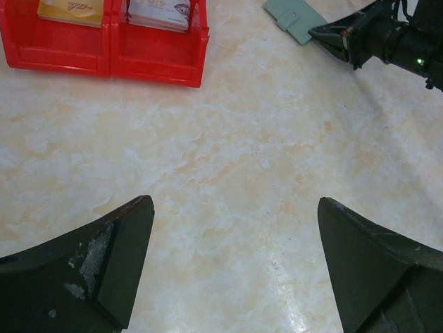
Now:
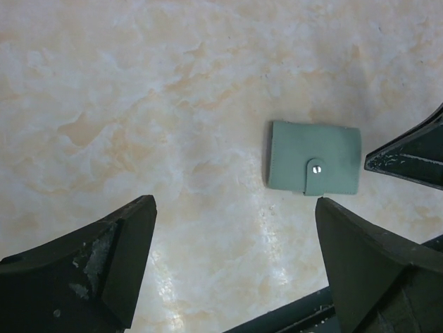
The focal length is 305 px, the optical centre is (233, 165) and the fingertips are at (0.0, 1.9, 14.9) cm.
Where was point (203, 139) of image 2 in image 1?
[209, 208]
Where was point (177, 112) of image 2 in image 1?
[186, 188]
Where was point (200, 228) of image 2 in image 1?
[212, 286]
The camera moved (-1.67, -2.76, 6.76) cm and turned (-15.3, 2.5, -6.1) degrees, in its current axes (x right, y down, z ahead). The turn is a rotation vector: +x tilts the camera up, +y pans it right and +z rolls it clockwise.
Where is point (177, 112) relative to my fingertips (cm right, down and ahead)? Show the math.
Same point in image 1: (186, 188)
Lens distortion: small
Corrected for the turn = (186, 188) rotated by (15.3, -2.5, 6.1) degrees = (173, 100)
Disparity in y = 100 - 112 = -12 px
Pixels from centre = 100 - 165 = -65 px
Depth = (focal length × move down - pixels from centre × move ahead) / disparity = (305 × (-2.76) - (-65) × 6.76) / (-12) = (-841.8 - (-439.4)) / (-12) = -402.4 / (-12) = 33.5 cm
Right of the camera = (x - centre x) × depth / focal length = (177 - 233) × 33.5 / 305 = -6.2 cm
Down from the camera = (y - centre y) × depth / focal length = (112 - 165) × 33.5 / 305 = -5.8 cm
Offset = (right, down, depth) - fingertips = (-6.2, -5.8, 33.5) - (0.0, 1.9, 14.9) = (-6.2, -7.7, 18.6) cm
Between the fingers? no
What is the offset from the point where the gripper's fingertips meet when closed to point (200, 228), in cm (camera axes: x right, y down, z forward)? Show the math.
Same point in image 1: (212, 286)
Lens distortion: small
Corrected for the turn = (212, 286) rotated by (15.3, -2.5, 6.1) degrees = (192, 196)
Disparity in y = 196 - 228 = -32 px
Pixels from centre = 196 - 165 = 31 px
Depth = (focal length × move down - pixels from centre × move ahead) / disparity = (305 × (-2.76) - 31 × 6.76) / (-32) = (-841.8 - 209.56) / (-32) = -1051.36 / (-32) = 32.9 cm
Right of the camera = (x - centre x) × depth / focal length = (200 - 233) × 32.9 / 305 = -3.6 cm
Down from the camera = (y - centre y) × depth / focal length = (228 - 165) × 32.9 / 305 = 6.8 cm
Offset = (right, down, depth) - fingertips = (-3.6, 6.8, 32.9) - (0.0, 1.9, 14.9) = (-3.6, 4.9, 18.0) cm
Between the fingers? no
